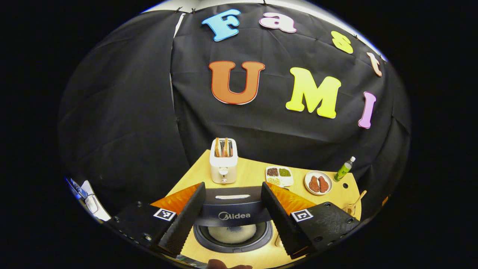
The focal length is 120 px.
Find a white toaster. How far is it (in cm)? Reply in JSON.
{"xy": [223, 163], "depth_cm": 43.2}
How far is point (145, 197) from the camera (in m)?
0.605
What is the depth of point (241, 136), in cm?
67.8
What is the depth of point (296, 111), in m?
0.561
